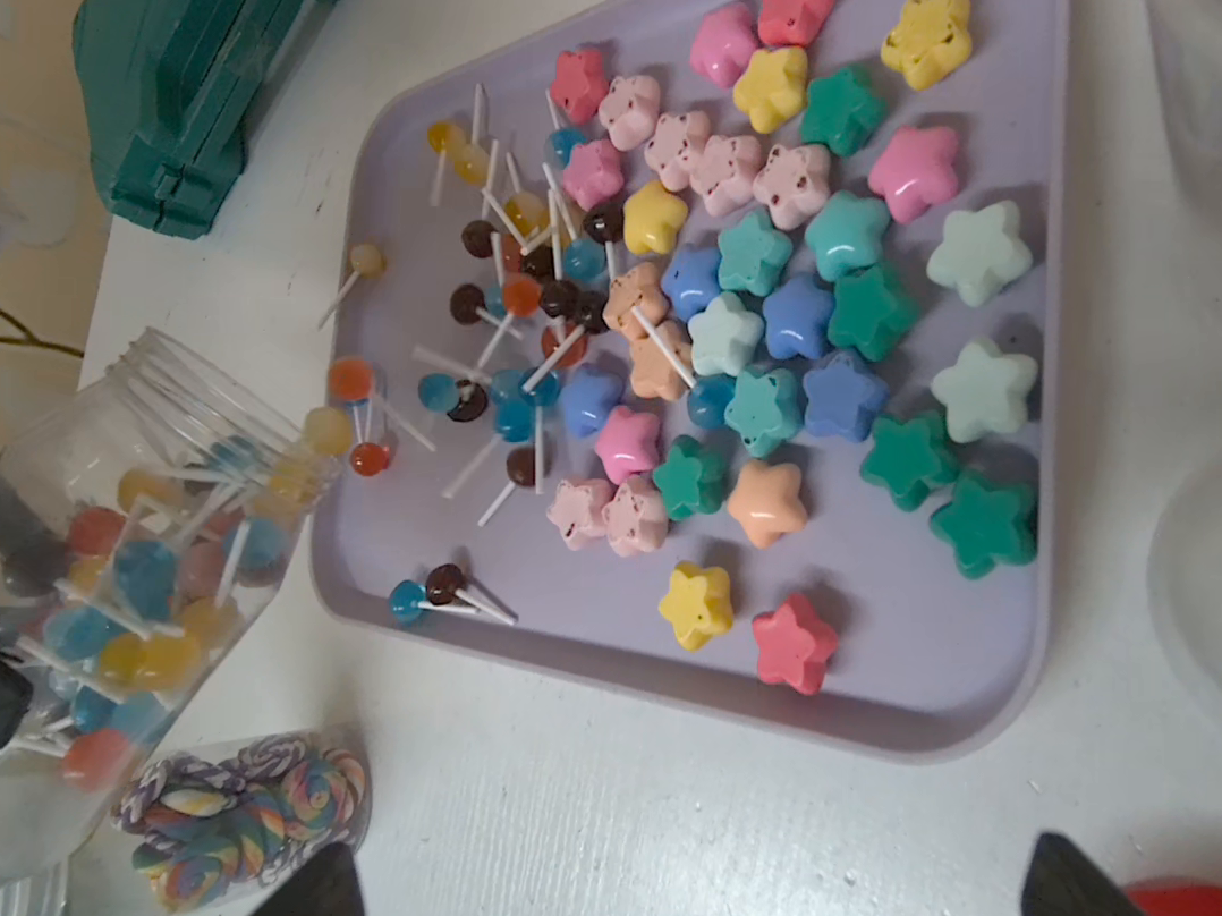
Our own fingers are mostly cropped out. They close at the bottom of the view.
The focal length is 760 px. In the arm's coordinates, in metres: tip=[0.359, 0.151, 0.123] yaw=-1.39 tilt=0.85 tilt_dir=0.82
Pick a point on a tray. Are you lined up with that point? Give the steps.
Tray: pixel (919, 661)
Spot straight below the gripper: (929, 759)
Error right in the picture ~ -0.003 m
Error up in the picture ~ 0.021 m
Picture right, in the arm's axes = (cos(yaw), sin(yaw)) = (cos(-1.39), sin(-1.39)) = (0.180, -0.984)
Picture up, in the arm's axes = (-sin(yaw), cos(yaw)) = (0.984, 0.180)
Move = error right * picture right + error up * picture up = -0.003 * (0.180, -0.984) + 0.021 * (0.984, 0.180) = (0.020, 0.007) m
Goal = tip + move = (0.359, 0.151) + (0.020, 0.007) = (0.379, 0.158) m
Length of the move = sqrt(0.020**2 + 0.007**2) = 0.021 m
Lined up (within 0.02 m)? 0.021 >= 0.02, so no
